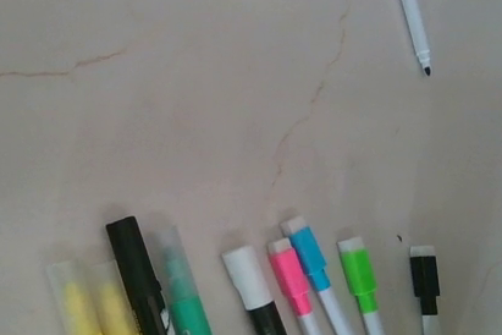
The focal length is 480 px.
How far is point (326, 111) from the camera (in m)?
0.295
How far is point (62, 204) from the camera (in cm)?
22.8
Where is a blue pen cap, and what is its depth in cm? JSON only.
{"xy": [298, 231], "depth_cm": 26.0}
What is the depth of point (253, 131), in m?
0.273
